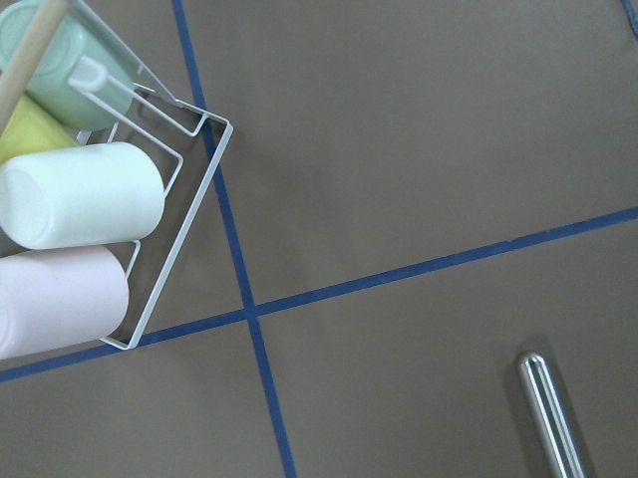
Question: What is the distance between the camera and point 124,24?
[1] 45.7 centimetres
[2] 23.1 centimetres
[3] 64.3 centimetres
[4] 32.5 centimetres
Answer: 1

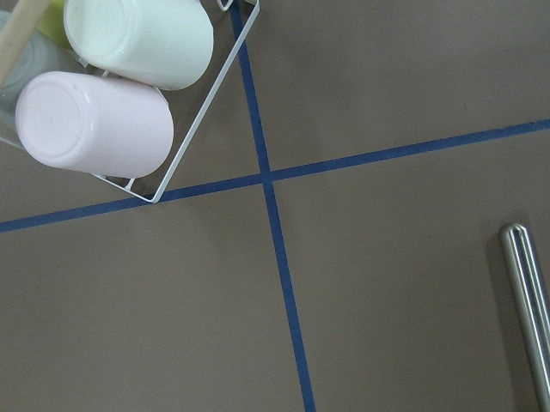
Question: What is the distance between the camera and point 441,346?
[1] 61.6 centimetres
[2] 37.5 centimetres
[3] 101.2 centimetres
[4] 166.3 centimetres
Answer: 2

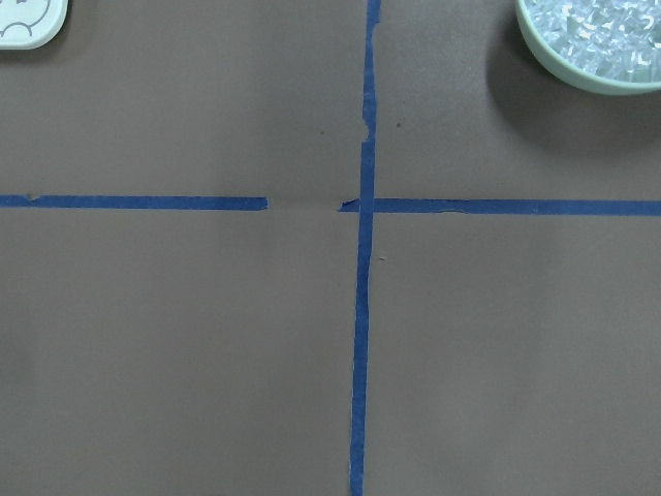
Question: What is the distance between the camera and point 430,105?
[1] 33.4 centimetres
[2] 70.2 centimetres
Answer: 1

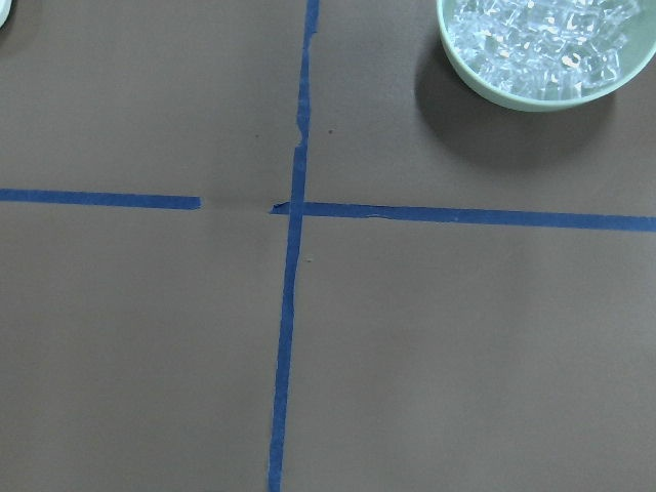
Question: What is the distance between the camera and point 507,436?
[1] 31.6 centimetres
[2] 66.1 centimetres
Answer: 1

